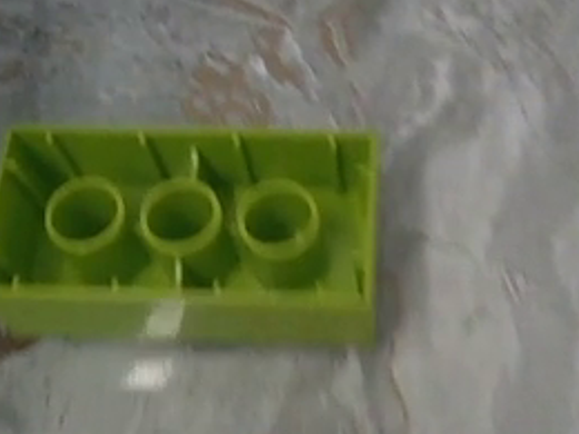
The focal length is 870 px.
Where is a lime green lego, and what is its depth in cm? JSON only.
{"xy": [163, 232], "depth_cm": 14.5}
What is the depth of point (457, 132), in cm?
17.0
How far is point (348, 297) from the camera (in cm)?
13.8
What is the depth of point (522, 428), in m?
0.146
